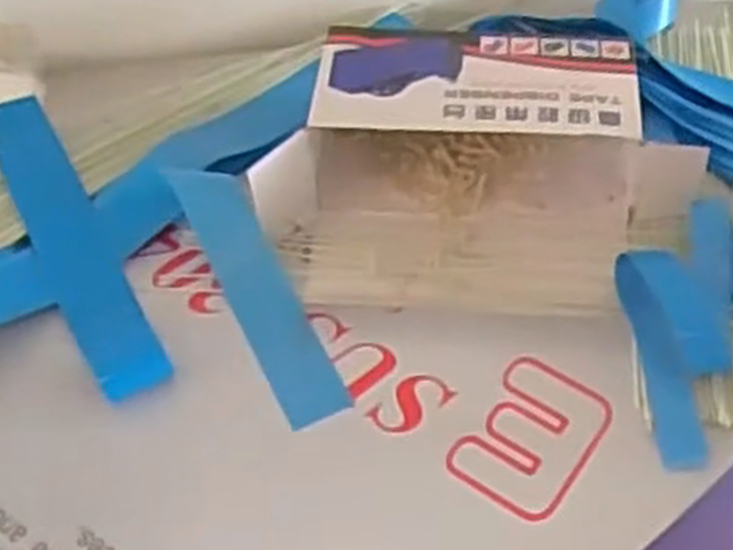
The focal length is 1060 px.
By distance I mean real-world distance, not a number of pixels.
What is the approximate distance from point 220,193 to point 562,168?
9.02 inches

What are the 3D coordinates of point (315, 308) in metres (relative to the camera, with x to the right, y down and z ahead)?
(-0.031, 0.021, 0.665)

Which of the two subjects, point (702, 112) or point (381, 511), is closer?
point (381, 511)

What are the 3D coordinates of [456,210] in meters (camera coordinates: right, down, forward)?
(0.061, -0.043, 0.710)

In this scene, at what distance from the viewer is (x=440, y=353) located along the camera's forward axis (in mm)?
641

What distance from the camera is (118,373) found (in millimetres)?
641

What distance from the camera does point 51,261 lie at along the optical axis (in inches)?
27.17

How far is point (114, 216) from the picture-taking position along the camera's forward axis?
0.714m

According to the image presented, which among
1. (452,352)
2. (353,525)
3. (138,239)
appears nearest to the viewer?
(353,525)

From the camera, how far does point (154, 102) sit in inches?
31.36

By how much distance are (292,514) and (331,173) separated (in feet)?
0.809

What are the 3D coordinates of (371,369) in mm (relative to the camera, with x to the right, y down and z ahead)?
(4, 56, 637)

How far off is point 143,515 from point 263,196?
20.1 cm

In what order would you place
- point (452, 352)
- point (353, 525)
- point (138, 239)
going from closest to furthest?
point (353, 525) → point (452, 352) → point (138, 239)

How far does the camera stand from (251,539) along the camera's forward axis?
1.897 ft

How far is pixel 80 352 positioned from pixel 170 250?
0.093 meters

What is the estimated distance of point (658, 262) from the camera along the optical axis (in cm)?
63.0

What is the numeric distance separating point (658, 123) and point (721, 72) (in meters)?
0.095

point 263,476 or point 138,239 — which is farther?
point 138,239

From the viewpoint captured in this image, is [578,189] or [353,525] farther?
[578,189]

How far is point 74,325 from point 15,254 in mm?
69

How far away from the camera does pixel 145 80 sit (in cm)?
83.7

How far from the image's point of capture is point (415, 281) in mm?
675
